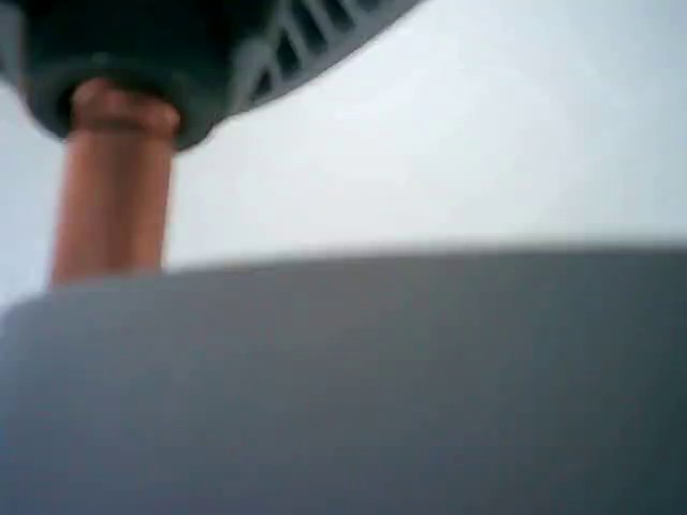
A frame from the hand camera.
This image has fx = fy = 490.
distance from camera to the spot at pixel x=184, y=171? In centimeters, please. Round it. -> 44 centimeters
